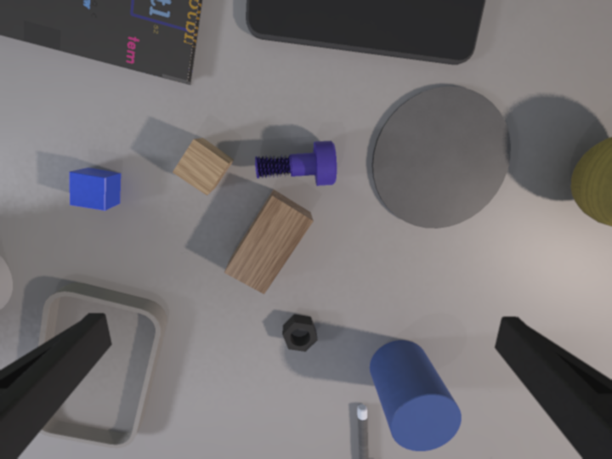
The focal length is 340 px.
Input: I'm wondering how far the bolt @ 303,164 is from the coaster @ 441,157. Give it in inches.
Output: Roughly 4.1 in in a straight line.
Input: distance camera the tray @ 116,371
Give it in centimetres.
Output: 28.9 cm or so.
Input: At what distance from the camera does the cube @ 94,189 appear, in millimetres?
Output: Somewhere near 225 mm.
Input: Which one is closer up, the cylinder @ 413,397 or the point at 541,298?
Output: Looks like the cylinder @ 413,397.
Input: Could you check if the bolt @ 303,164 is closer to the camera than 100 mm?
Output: No.
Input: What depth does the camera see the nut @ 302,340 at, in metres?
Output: Estimated at 0.287 m.
